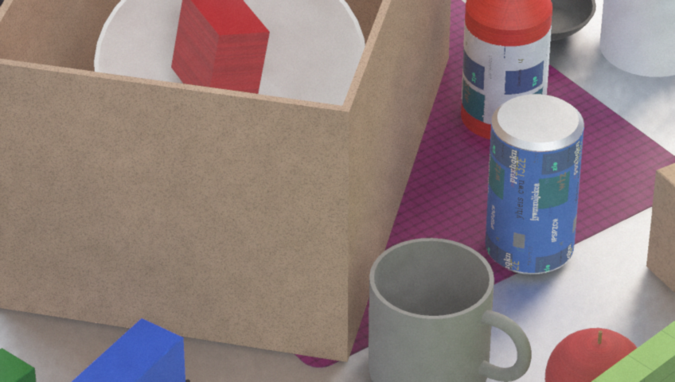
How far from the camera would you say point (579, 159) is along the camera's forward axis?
5.811ft

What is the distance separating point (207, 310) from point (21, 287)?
13.8 cm

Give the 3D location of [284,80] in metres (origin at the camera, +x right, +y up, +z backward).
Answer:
(-0.040, 0.083, -1.853)

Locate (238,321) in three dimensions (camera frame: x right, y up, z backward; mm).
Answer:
(-70, -92, -1743)

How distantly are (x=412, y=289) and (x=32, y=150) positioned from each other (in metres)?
0.285

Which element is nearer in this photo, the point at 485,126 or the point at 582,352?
the point at 582,352

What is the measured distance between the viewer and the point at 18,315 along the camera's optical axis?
1.783m

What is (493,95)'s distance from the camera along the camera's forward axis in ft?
6.297

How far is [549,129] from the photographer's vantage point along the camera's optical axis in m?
1.755

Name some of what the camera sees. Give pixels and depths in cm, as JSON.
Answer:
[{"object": "can", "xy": [533, 183], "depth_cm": 176.1}, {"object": "mug", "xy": [436, 339], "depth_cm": 166.8}]

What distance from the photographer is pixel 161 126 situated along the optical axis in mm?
1650

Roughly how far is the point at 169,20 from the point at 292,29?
0.093 meters

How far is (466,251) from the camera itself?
171.4cm

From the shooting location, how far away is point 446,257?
1727 millimetres

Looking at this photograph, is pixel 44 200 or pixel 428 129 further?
pixel 428 129

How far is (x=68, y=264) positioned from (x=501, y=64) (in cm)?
38.2

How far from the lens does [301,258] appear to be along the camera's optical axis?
5.558ft

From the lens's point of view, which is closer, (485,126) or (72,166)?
(72,166)
